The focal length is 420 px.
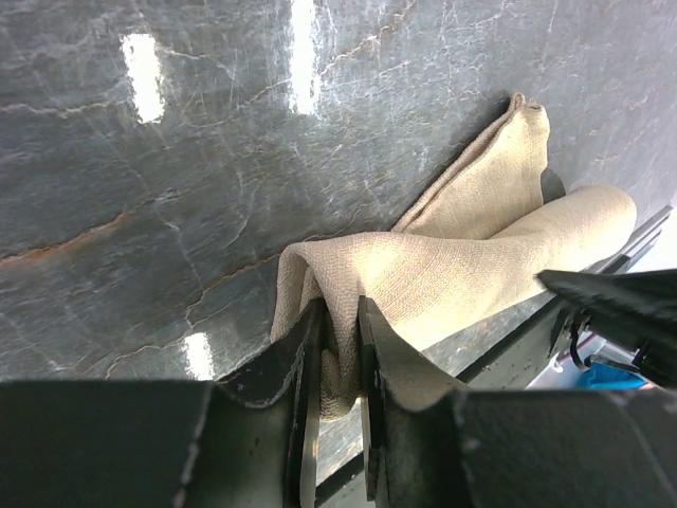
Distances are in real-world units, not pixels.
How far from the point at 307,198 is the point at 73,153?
65mm

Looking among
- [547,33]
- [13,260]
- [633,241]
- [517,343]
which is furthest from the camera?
[633,241]

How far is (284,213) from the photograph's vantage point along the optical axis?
5.04 inches

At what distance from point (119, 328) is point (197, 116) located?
0.058 meters

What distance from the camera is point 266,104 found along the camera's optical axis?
10.8cm

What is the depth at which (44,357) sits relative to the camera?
0.098 m

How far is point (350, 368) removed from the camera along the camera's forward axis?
11.8cm

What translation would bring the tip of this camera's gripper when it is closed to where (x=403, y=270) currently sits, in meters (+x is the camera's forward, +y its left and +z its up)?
(0.007, -0.024, 0.013)

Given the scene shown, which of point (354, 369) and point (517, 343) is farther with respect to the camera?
point (517, 343)

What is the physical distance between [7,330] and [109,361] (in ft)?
0.084

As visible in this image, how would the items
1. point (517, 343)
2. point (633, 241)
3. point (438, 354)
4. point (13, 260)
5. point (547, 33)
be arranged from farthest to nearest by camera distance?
point (633, 241)
point (517, 343)
point (438, 354)
point (547, 33)
point (13, 260)

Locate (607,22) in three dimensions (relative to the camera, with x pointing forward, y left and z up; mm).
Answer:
(219, -141, 125)

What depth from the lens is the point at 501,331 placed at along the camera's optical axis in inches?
13.10

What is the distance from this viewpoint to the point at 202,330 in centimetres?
12.7

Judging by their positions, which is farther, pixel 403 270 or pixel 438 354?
pixel 438 354

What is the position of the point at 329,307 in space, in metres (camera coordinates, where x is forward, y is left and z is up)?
(0.125, 0.005, -0.016)

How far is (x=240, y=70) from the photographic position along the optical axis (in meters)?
0.099

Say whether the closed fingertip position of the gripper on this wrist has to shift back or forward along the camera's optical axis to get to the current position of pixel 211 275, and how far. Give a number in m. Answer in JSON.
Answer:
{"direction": "back", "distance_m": 0.029}

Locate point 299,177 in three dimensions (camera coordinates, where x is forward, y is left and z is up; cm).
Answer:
(12.6, 1.4, 2.4)

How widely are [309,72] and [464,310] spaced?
11.6 centimetres

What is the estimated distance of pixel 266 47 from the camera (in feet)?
0.331

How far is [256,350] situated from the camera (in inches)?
5.79

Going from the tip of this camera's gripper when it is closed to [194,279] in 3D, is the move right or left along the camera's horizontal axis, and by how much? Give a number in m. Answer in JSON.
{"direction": "left", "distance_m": 0.041}

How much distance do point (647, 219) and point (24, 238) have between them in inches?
26.79

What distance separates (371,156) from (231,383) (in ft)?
0.305

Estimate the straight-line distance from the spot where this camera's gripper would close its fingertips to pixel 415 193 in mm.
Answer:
57

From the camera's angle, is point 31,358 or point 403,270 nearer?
point 31,358
